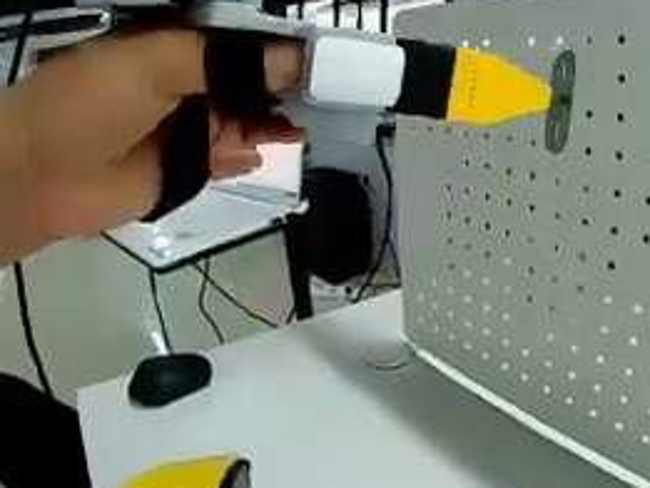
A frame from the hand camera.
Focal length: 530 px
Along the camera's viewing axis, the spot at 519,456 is 400 mm out.
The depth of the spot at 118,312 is 2709 mm.
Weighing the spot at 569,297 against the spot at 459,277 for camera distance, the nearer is the spot at 569,297.
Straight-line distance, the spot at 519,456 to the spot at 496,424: 50 mm.
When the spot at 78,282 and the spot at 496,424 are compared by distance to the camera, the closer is the spot at 496,424.
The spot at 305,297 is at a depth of 1010 mm.
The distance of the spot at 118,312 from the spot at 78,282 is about 654 mm.
